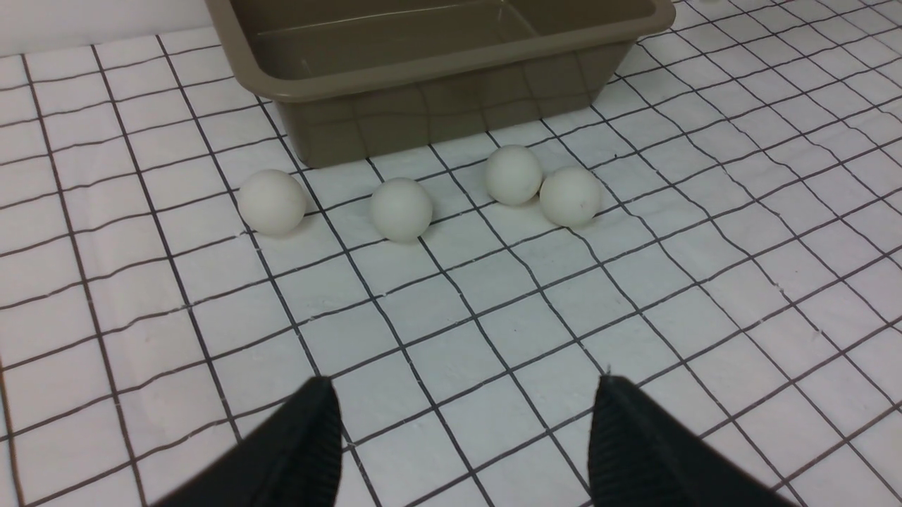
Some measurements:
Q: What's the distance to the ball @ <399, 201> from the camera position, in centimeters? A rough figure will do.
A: About 40 centimeters.
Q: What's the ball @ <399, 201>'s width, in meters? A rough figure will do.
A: About 0.04 meters.
